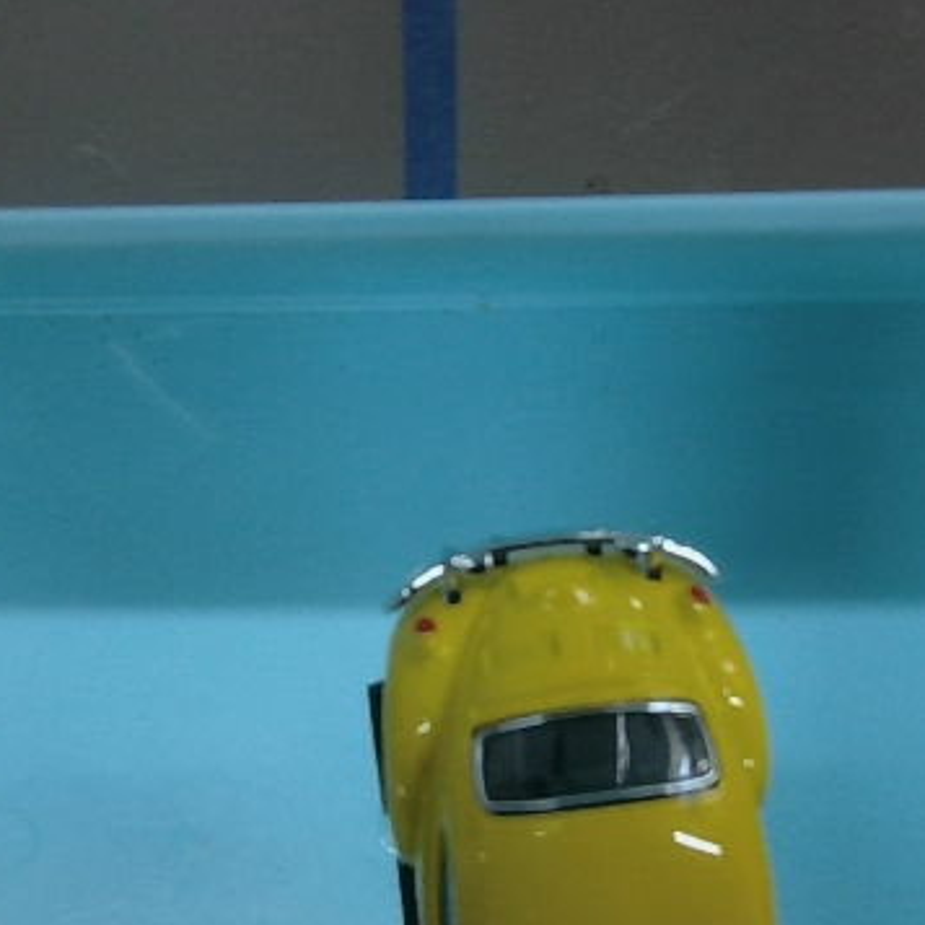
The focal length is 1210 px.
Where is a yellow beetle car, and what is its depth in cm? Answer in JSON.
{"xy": [576, 750], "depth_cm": 12.8}
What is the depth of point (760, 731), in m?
0.139
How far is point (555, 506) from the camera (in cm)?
24.1
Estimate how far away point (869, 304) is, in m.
0.231
